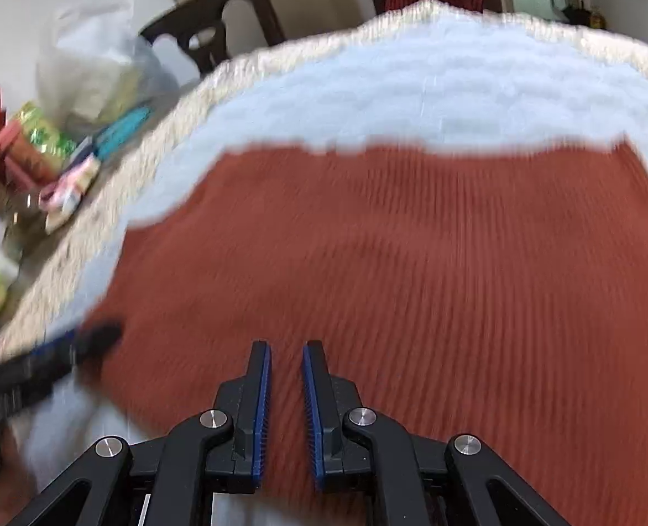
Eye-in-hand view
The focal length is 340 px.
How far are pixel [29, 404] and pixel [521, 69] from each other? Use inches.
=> 16.3 inches
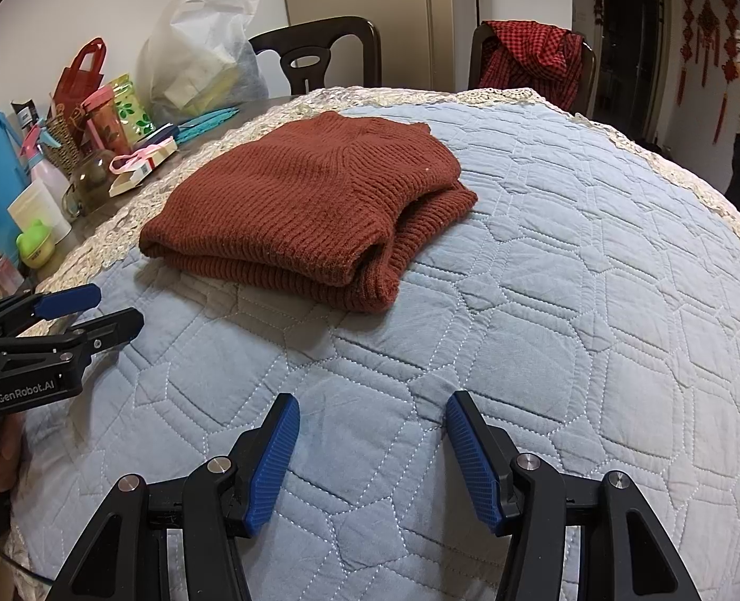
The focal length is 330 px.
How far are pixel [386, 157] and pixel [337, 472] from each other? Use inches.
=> 6.6 inches
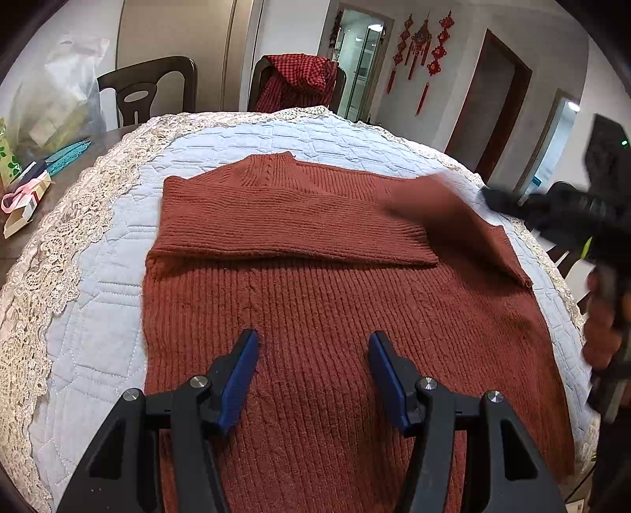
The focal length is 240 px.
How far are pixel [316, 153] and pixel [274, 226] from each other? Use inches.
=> 7.4 inches
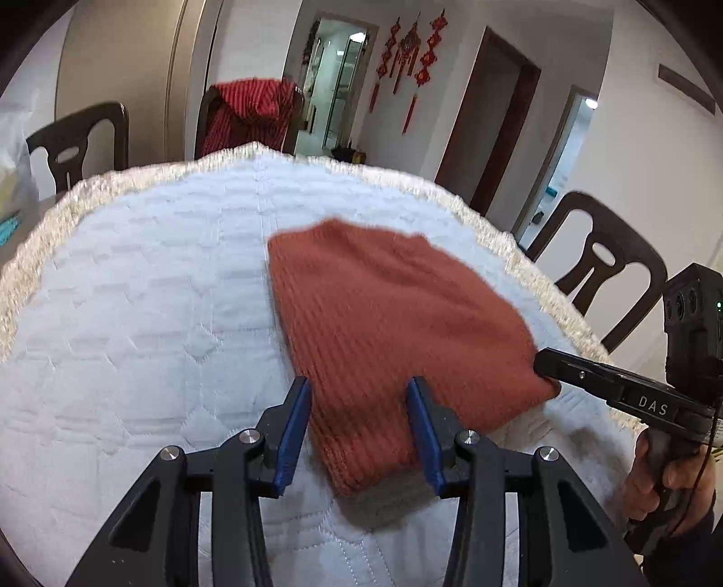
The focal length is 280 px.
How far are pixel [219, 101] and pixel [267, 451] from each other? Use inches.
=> 42.4 inches
